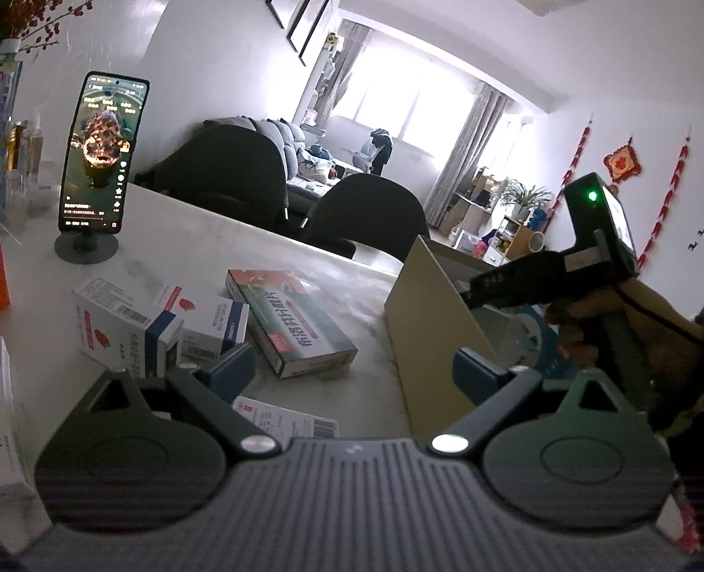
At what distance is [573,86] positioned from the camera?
2.588 meters

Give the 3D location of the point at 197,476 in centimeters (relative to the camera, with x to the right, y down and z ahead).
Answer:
(-2.9, 3.7, 4.7)

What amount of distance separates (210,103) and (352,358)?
1.300 metres

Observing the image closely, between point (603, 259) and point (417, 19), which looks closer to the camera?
point (603, 259)

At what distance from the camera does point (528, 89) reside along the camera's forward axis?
123.11 inches

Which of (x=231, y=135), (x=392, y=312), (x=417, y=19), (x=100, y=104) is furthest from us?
(x=417, y=19)

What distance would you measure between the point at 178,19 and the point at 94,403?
39.55 inches

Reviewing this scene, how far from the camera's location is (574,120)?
2.794m

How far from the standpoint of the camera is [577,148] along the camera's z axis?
271.1cm

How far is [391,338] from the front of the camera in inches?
15.09

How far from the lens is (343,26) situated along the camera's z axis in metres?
3.431

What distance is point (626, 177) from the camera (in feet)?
6.651

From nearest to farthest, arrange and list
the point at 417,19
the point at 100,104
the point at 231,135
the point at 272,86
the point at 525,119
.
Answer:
the point at 100,104
the point at 231,135
the point at 272,86
the point at 417,19
the point at 525,119

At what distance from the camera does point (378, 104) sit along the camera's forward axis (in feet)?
13.456

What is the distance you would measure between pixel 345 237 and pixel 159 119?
74.4 centimetres

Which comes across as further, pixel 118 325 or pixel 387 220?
pixel 387 220

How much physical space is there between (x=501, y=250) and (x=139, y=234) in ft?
11.589

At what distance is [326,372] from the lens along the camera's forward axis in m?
0.293

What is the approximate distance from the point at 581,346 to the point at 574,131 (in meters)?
3.823

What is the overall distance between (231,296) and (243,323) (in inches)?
3.04

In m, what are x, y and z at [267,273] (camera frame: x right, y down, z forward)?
(-0.098, -0.002, 0.367)

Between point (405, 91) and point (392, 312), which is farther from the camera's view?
point (405, 91)

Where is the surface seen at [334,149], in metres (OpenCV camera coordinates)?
(-0.269, -1.702, 4.255)
